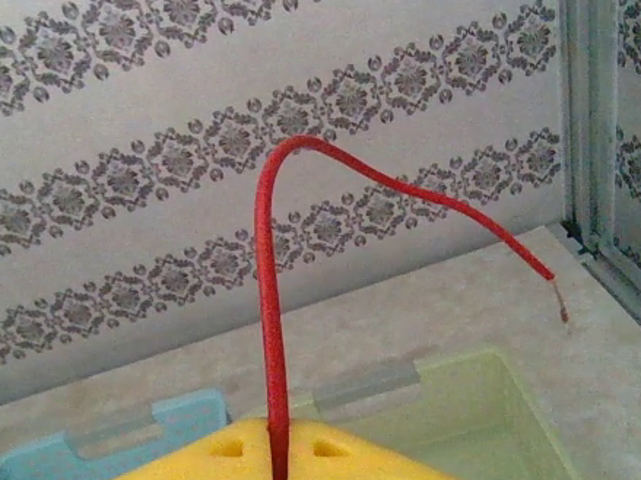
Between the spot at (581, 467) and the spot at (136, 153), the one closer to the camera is the spot at (581, 467).
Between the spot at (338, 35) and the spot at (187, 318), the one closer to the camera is the spot at (338, 35).
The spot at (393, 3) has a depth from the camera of 0.516 m.
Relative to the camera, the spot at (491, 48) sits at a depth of 0.557 m.
